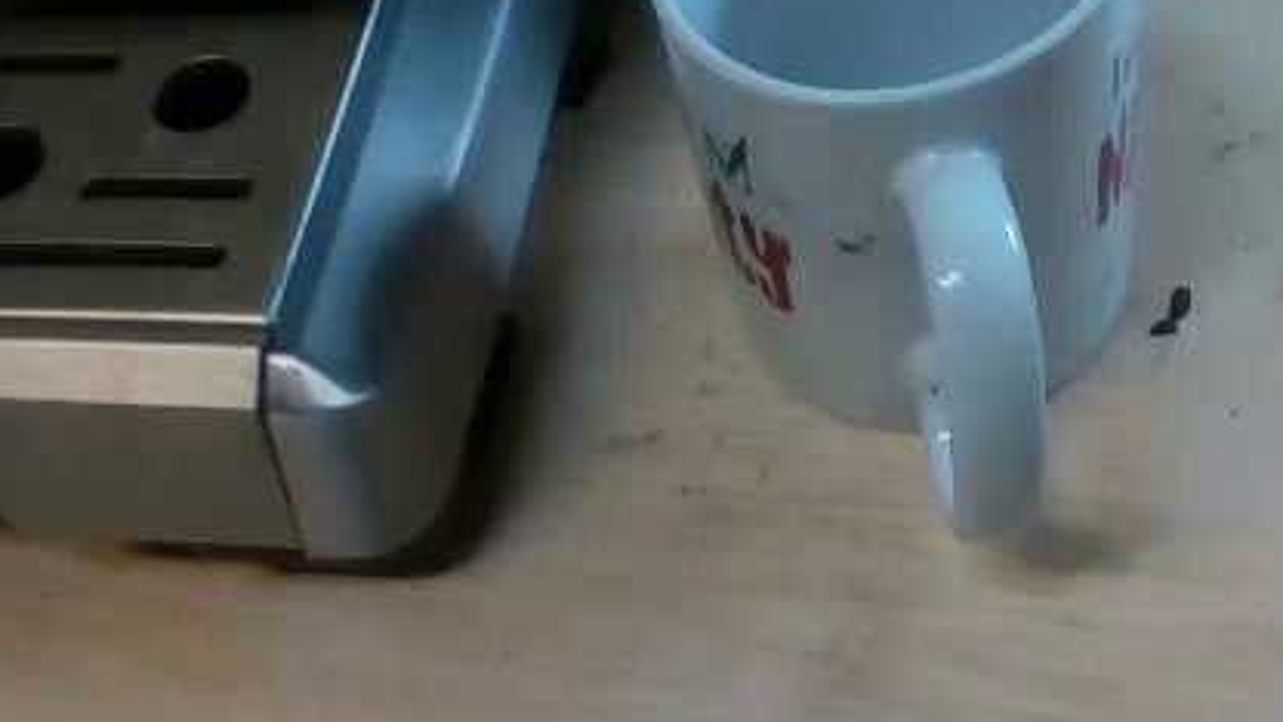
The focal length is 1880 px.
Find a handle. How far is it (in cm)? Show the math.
Location: (973, 374)
Opposite edges: (960, 150), (986, 538)
Apparent span = sqrt((986 - 960)^2 + (538 - 150)^2) = 389 px
Physical span: about 6.6 cm
Depth = focal length * physical span / apparent span = 1880 * 6.6 / 389 = 31.9 cm
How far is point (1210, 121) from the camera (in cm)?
40.5
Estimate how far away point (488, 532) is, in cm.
37.6
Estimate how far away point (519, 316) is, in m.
0.404
